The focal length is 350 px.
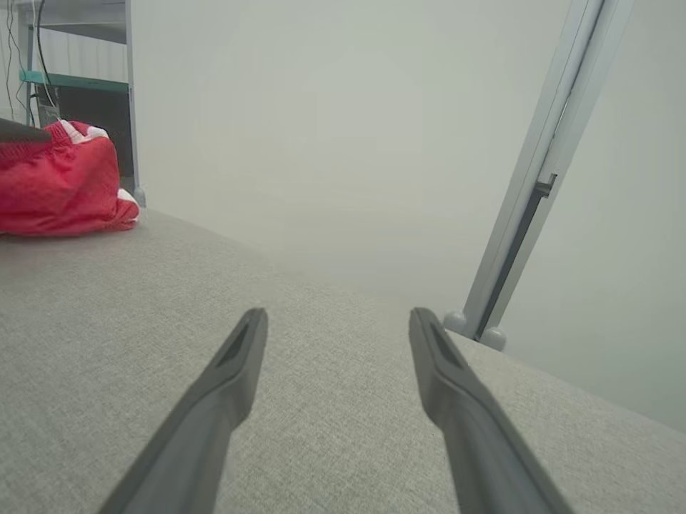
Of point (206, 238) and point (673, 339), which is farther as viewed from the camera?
point (673, 339)

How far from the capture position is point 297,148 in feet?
2.465

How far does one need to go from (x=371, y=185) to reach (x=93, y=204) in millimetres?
468

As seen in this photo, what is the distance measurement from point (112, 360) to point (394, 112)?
1.914 ft

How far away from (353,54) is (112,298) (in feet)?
1.911

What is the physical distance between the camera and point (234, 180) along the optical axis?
861 mm

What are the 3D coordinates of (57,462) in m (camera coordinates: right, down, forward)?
(-0.121, 0.087, 0.136)

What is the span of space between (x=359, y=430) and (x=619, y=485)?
14.6cm

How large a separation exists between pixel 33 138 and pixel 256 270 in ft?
0.738

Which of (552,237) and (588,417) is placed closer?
(588,417)

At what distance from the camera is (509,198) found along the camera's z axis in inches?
22.75

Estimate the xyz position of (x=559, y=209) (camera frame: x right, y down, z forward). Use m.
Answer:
(0.325, -0.071, 0.543)

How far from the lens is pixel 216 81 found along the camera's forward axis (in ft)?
2.663

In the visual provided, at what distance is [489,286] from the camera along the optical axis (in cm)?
62.6

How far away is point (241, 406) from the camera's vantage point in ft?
0.261

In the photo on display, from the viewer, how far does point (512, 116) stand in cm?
55.1

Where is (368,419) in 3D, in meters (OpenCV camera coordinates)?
(0.014, 0.091, 0.192)

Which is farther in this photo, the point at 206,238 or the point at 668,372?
the point at 668,372

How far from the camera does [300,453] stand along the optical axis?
161 millimetres

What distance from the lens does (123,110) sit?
2.018 m

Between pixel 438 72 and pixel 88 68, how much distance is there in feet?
10.036

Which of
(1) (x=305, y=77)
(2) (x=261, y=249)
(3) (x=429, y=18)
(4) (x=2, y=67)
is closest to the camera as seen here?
(3) (x=429, y=18)

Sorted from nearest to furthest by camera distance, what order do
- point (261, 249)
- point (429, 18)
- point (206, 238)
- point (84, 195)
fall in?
point (84, 195) → point (206, 238) → point (429, 18) → point (261, 249)
